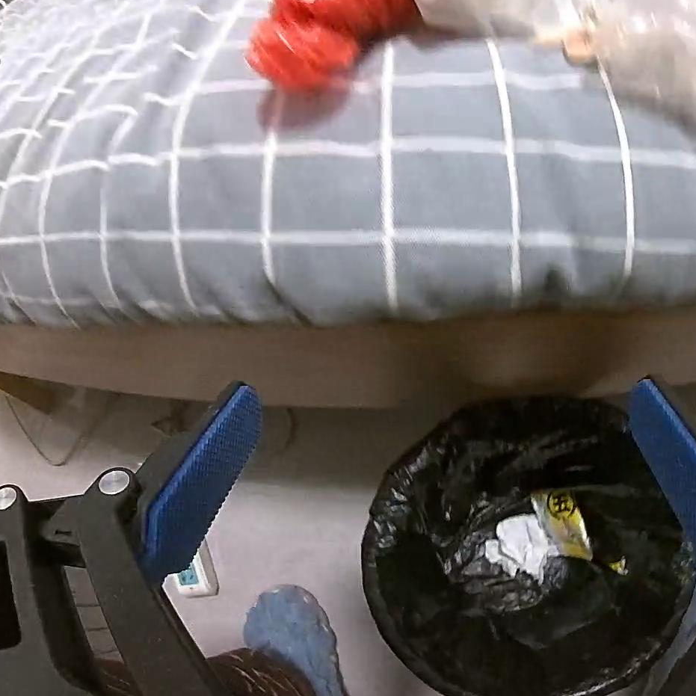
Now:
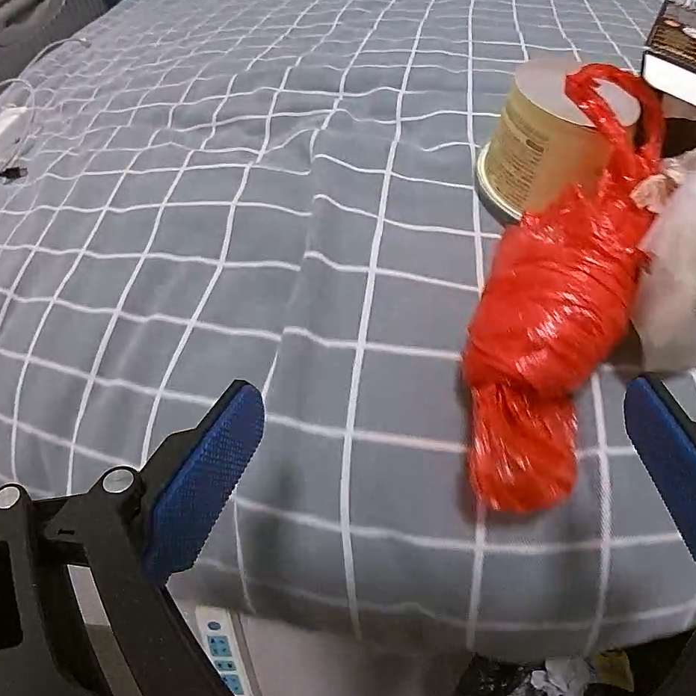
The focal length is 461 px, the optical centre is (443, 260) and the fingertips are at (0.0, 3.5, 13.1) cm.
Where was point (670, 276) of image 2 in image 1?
out of view
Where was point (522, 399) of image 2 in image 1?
[305, 21]
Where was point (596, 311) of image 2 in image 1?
out of view
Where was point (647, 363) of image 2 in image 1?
[429, 20]
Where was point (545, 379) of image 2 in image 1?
[323, 8]
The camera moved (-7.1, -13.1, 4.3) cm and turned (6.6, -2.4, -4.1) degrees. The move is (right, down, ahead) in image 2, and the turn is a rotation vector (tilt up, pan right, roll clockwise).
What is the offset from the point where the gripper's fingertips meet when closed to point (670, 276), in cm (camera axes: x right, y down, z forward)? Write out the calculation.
In image 1: out of view, so can't triangulate
Depth: about 14.8 cm
Right of the camera: about 8.0 cm
Down from the camera: about 0.6 cm
Offset = (right, down, depth) - fingertips = (8.0, 0.6, 14.8) - (0.0, 3.5, 13.1) = (8.0, -2.9, 1.7) cm
Would the fingertips close on that exact spot? no
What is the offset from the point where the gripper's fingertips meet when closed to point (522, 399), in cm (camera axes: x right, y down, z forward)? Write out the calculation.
In image 1: (305, 21)
Lens distortion: too large to triangulate
Depth: about 14.2 cm
Right of the camera: about 2.5 cm
Down from the camera: about 4.5 cm
Offset = (right, down, depth) - fingertips = (2.5, 4.5, 14.2) - (0.0, 3.5, 13.1) = (2.5, 1.0, 1.1) cm
Would the fingertips close on that exact spot? maybe
